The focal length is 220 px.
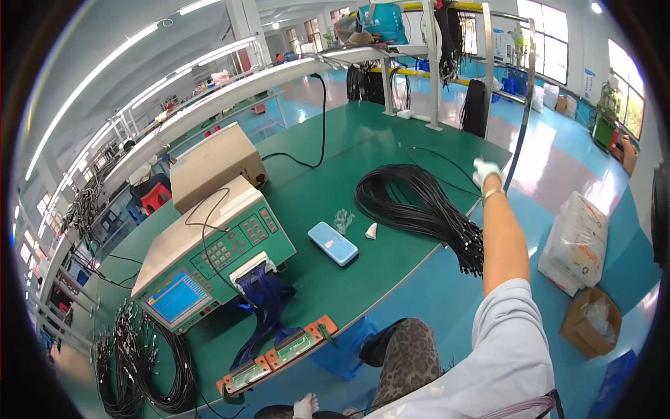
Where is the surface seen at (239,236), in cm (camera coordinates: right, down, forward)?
(-21.6, 4.6, 41.5)

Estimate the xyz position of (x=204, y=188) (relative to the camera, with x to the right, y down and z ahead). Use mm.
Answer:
(-534, -102, 705)

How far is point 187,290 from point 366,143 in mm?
944

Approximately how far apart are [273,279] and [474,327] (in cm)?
40.2

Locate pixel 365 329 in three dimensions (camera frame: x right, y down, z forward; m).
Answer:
(0.089, 0.431, 0.719)

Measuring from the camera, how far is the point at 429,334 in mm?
527

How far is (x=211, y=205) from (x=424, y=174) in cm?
71.6

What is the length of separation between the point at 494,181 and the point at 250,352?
69.1 centimetres

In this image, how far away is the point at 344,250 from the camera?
555 millimetres

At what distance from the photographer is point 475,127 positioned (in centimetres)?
101.1

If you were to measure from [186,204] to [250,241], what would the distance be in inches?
19.17

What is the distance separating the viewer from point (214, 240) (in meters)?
0.383

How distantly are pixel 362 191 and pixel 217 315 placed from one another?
1.951 ft

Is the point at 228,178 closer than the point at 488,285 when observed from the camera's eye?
No

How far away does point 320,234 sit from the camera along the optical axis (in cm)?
61.0

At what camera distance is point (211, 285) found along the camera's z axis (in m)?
0.406

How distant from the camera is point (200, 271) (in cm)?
37.6

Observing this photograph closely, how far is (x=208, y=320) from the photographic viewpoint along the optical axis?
45.8 cm

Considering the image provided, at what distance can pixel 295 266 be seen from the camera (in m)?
0.578
